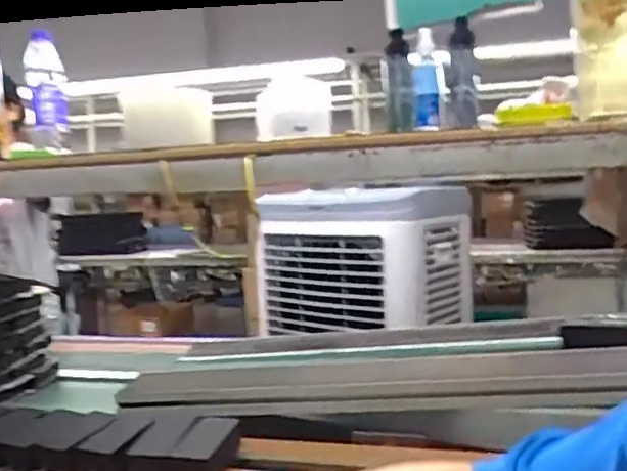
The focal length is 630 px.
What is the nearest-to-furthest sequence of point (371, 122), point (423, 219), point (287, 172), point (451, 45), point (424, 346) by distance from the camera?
point (451, 45) → point (287, 172) → point (424, 346) → point (423, 219) → point (371, 122)

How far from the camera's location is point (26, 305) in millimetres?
1207

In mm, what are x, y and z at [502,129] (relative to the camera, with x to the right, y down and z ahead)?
(216, -121, 723)

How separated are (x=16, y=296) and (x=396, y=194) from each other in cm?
85.2

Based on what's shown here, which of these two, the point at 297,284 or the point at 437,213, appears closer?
the point at 437,213

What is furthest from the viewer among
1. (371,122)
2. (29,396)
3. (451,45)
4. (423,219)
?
(371,122)

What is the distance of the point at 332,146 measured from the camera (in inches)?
30.42

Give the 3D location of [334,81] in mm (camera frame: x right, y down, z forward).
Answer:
(76, -541, 2220)

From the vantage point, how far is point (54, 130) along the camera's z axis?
1057 mm

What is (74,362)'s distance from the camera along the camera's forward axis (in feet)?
4.486

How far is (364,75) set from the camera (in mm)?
2453

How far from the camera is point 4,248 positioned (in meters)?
1.829

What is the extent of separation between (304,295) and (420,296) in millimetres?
369

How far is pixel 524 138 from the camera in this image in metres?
0.719

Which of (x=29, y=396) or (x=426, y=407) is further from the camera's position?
(x=29, y=396)

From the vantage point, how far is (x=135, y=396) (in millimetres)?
955

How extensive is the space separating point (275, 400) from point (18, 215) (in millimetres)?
1159

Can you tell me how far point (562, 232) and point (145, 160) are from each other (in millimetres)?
2172

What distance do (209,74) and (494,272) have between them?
149.8cm

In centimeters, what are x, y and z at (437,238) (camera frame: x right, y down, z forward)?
(31.2, 0.6, 159.0)

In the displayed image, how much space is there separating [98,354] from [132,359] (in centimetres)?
15.0

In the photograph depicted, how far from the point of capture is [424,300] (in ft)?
5.236
